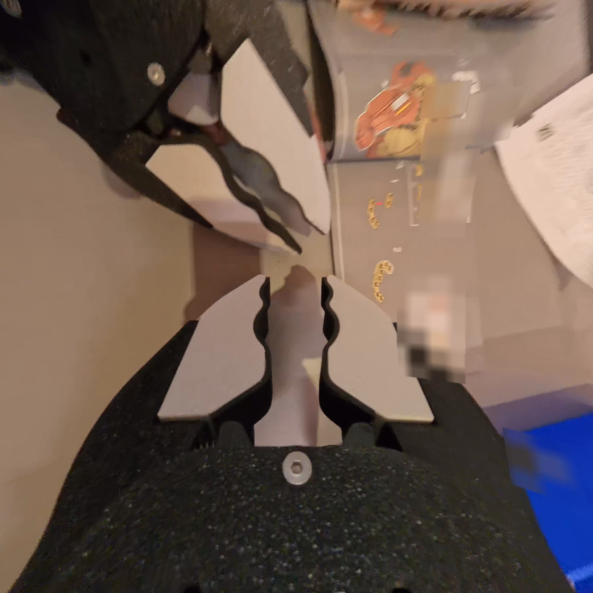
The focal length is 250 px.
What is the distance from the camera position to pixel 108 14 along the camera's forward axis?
0.269ft

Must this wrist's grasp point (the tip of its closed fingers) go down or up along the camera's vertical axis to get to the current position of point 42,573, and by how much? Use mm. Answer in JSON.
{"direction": "down", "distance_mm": 54}

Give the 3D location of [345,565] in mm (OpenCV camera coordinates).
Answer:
(8, 42, 38)

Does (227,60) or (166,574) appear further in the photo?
(227,60)

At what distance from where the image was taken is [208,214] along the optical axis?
133mm

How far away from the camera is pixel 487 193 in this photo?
0.717 feet

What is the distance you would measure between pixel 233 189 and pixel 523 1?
0.275 meters

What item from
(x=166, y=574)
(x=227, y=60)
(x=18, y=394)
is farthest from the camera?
(x=18, y=394)

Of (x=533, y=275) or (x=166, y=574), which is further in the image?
(x=533, y=275)

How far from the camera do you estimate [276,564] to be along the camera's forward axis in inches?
1.52

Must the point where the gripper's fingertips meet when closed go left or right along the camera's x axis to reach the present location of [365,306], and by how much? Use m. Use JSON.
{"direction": "right", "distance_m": 0.029}

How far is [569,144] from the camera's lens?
21.8 centimetres

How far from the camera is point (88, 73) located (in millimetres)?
91

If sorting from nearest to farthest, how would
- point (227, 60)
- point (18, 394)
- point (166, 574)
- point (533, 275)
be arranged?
1. point (166, 574)
2. point (227, 60)
3. point (18, 394)
4. point (533, 275)

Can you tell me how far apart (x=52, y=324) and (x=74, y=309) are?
1.7cm

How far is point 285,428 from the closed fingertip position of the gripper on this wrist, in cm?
12.3

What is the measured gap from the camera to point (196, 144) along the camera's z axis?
0.112m

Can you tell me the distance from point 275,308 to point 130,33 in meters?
0.152

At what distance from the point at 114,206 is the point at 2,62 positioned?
0.370ft

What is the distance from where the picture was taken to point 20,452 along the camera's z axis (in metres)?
0.167

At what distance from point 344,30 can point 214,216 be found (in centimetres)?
17.5

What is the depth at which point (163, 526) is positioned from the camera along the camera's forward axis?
0.042 meters

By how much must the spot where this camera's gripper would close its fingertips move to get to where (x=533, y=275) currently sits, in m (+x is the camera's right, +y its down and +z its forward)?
(0.216, -0.010, 0.083)

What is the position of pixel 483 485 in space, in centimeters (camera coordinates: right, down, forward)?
(3.8, 3.9, 5.1)

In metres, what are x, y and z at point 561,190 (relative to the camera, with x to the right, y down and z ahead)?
(0.240, -0.096, 0.225)

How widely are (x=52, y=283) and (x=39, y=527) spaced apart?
0.542ft

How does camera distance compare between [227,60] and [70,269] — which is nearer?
[227,60]
